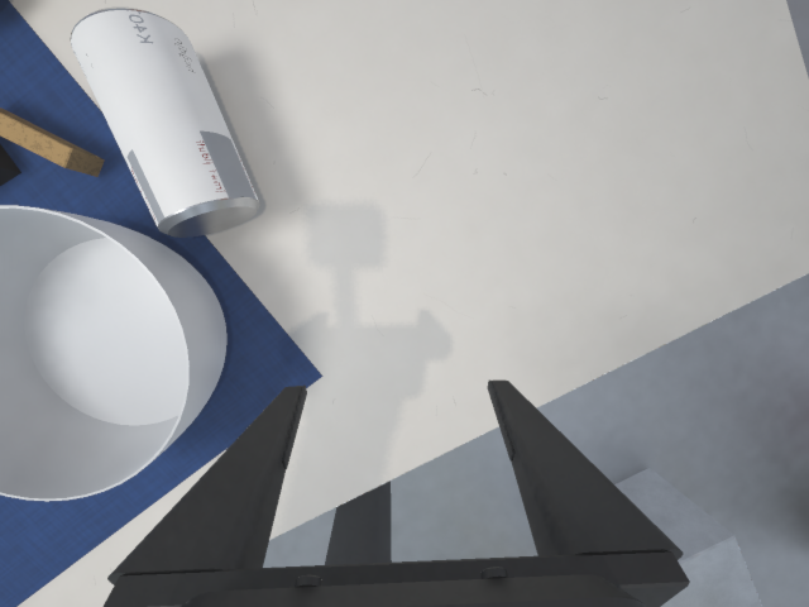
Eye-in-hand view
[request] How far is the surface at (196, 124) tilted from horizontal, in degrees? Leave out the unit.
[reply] 47
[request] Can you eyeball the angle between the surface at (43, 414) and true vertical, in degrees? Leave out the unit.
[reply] 16
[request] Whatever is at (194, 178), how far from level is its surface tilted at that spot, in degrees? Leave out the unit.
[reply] 22
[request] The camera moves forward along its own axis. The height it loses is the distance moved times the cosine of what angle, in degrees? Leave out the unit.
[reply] 8
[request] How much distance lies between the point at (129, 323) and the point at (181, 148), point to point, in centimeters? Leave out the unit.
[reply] 15.7
